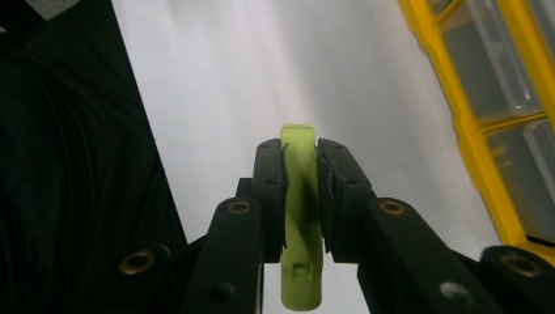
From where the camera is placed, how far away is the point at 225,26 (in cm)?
33.8

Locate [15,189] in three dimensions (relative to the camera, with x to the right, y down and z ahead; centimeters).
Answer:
(-31.7, 3.9, 34.2)

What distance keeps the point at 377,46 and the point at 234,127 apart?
19.1 centimetres

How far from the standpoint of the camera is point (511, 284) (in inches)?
2.10

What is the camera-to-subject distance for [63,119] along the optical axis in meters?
0.374

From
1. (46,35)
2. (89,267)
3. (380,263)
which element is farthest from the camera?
(46,35)

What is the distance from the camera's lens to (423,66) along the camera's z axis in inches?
12.84

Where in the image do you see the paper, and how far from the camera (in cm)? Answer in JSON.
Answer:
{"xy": [262, 84], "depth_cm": 33.3}

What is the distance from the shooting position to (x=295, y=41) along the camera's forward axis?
1.097ft

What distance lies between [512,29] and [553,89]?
0.052 metres

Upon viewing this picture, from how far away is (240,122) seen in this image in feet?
1.086

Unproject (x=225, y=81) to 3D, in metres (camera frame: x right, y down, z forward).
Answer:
(-0.060, -0.088, 0.334)

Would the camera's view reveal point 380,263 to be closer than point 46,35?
Yes

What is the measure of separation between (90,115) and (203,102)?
176 millimetres

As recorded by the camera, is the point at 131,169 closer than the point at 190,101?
No

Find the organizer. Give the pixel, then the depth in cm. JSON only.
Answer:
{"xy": [483, 151], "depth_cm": 29.1}

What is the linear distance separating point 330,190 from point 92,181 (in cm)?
39.5

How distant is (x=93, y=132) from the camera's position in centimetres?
38.4

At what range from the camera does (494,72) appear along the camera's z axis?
0.247m
